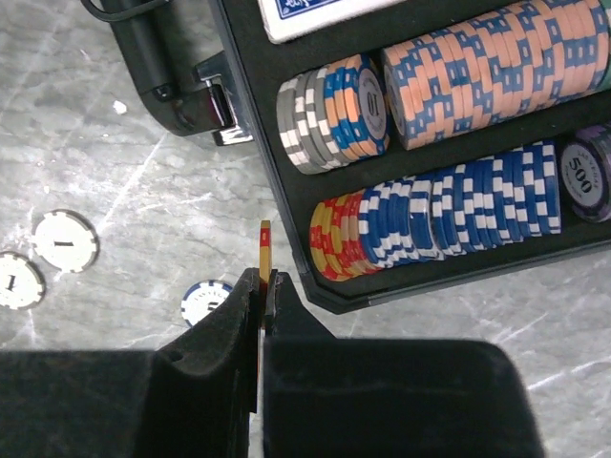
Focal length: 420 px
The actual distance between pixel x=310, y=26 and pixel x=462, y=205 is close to 8.9 cm.
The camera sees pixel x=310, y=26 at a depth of 14.8 cm.
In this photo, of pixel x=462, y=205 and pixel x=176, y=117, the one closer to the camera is pixel x=462, y=205.
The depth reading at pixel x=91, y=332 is 26.8 cm.
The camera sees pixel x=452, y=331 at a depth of 26.1 cm.
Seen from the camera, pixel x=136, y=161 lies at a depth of 22.6 cm.
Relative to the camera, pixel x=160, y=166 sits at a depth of 22.7 cm.
